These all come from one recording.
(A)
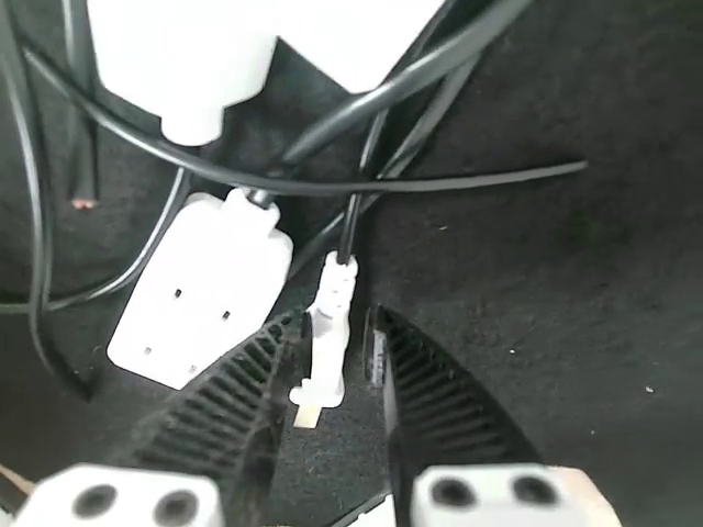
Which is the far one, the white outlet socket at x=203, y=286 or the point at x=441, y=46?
The white outlet socket at x=203, y=286.
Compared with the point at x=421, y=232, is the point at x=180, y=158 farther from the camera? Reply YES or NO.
NO.
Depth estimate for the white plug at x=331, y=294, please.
About 11.8 cm.
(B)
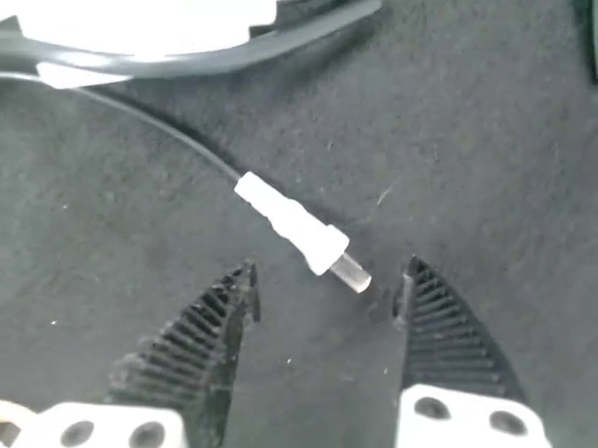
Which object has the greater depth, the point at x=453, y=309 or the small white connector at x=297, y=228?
The small white connector at x=297, y=228.
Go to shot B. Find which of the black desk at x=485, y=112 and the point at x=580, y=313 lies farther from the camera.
The point at x=580, y=313.
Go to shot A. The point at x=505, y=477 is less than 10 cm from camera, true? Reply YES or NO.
YES.
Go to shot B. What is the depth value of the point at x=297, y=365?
About 17.5 cm.
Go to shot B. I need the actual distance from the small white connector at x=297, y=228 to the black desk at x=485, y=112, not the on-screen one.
About 7.1 cm.
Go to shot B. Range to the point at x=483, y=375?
About 8.5 cm.
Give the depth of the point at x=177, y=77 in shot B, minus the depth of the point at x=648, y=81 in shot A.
2.1 cm.
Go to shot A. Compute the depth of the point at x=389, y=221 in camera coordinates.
About 12.4 cm.
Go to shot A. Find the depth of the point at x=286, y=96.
About 10.9 cm.
